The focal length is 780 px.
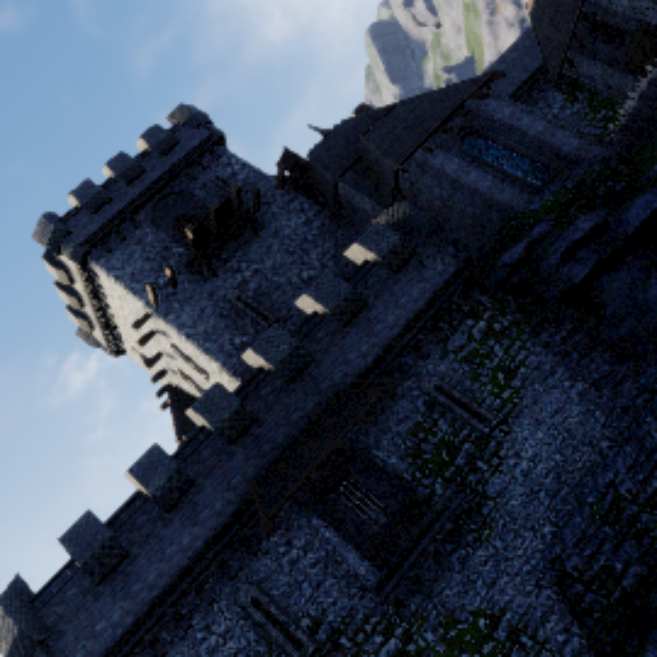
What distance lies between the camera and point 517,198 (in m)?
32.3

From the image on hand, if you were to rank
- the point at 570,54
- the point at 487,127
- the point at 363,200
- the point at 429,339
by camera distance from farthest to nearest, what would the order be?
the point at 570,54 > the point at 363,200 > the point at 487,127 > the point at 429,339

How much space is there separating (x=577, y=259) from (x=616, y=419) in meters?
5.53

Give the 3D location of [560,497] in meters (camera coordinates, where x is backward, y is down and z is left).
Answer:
(-26.84, 4.96, -6.73)

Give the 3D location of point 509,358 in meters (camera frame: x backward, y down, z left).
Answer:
(-29.13, 0.85, -5.90)

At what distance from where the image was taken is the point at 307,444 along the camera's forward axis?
86.6 feet

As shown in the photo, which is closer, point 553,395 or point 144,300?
point 553,395

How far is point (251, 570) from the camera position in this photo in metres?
25.1

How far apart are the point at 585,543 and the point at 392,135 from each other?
58.4ft

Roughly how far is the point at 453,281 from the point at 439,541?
30.7 feet

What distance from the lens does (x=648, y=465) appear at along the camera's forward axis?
26965 millimetres

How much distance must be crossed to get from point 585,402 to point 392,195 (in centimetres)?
1123

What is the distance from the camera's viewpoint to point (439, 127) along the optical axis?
33.7 m

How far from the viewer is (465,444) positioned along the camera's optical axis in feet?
90.3

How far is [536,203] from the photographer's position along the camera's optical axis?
3200cm

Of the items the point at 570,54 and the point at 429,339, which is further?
the point at 570,54

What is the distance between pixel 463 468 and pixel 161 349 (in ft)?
58.0

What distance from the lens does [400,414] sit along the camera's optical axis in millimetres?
27894

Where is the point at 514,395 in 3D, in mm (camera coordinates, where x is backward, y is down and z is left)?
(-28449, 2030, -5868)

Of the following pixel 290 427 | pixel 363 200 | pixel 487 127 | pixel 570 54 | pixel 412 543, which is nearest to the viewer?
pixel 412 543

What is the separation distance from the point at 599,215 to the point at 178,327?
17.6 m

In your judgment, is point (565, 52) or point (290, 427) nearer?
point (290, 427)

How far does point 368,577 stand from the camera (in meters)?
25.1
